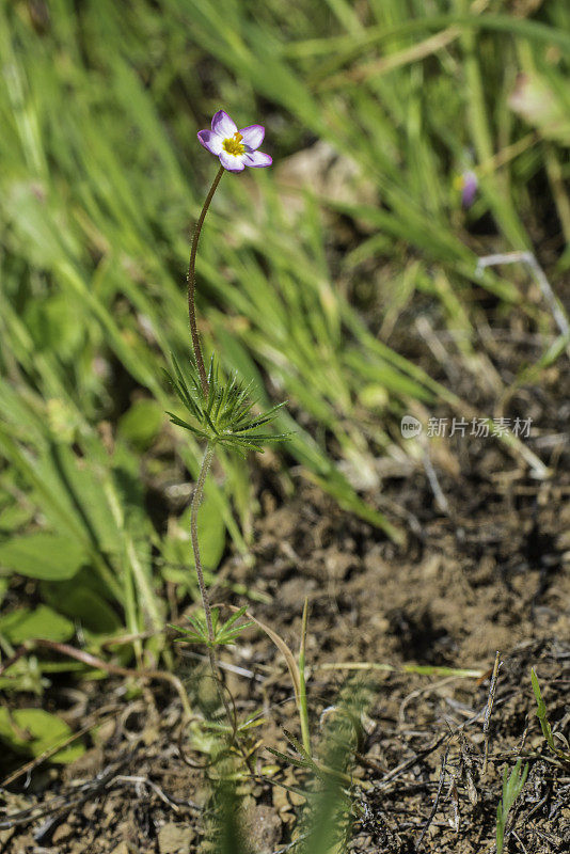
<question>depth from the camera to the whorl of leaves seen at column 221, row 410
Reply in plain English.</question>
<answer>I'd estimate 20.0 cm.</answer>
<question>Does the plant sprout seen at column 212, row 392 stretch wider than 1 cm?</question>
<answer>yes</answer>
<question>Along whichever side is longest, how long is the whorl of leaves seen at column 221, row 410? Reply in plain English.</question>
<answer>Maybe 2.5 cm.</answer>
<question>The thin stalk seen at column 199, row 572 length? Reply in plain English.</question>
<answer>I'd guess 10.4 cm.</answer>
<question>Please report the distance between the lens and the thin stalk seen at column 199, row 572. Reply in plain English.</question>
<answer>It's about 21.0 cm away.</answer>
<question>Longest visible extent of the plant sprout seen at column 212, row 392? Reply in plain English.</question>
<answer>11.1 cm or so.</answer>
